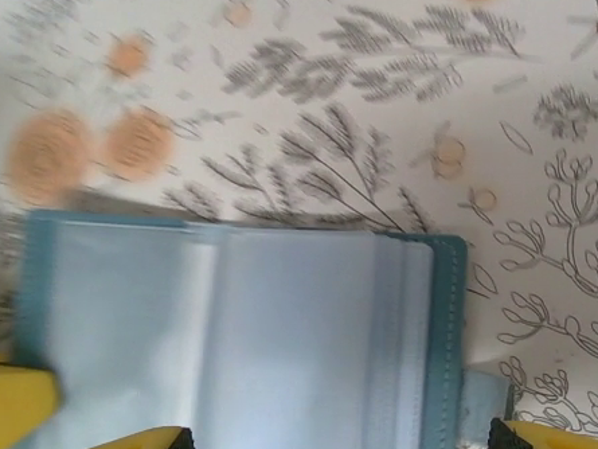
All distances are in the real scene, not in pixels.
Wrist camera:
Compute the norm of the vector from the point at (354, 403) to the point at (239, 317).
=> Estimated: 49 millimetres.
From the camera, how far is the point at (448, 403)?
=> Looks like 161 millimetres.
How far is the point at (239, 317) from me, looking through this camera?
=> Looks like 185 millimetres.
